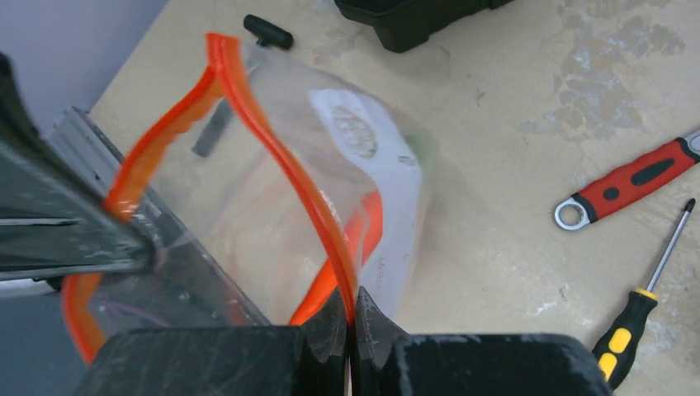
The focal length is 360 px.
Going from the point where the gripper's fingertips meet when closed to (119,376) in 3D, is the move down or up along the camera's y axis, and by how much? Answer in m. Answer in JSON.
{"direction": "up", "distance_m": 0.021}

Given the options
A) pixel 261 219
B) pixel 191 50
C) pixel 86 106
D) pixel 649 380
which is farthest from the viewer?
pixel 86 106

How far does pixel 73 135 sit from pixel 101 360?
70.8 centimetres

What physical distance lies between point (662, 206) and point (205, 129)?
54.7 cm

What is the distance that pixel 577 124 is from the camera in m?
0.373

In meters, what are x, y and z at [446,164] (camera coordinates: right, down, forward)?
(0.103, -0.043, 0.407)

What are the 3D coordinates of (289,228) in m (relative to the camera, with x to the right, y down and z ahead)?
(-0.084, 0.033, 0.450)

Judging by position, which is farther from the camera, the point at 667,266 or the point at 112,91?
the point at 112,91

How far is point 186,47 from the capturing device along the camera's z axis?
53.4 centimetres

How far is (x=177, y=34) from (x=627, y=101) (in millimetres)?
600

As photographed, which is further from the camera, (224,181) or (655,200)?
(224,181)

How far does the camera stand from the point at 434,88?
1.378ft

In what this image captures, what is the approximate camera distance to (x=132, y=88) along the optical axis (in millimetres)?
557

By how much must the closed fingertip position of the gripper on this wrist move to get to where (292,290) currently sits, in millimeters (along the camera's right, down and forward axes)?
(-76, 73, 295)

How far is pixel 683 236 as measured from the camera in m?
0.337

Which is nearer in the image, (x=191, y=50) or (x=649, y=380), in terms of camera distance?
(x=649, y=380)

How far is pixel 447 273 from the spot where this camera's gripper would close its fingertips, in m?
0.272

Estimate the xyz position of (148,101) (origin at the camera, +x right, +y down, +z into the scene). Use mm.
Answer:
(-319, -154, 545)

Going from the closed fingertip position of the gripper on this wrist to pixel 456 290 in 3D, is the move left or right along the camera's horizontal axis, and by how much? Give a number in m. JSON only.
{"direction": "right", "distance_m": 0.111}

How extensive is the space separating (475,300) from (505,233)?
80 millimetres

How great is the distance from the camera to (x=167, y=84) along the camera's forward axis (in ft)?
1.763

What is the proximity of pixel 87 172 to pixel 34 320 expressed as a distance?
0.823 ft

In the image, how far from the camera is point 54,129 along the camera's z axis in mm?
588

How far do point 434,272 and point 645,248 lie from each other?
20.5cm

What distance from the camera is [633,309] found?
0.329 m

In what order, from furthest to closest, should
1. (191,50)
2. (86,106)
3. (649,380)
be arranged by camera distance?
1. (86,106)
2. (191,50)
3. (649,380)

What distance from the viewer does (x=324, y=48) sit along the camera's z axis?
0.467 meters
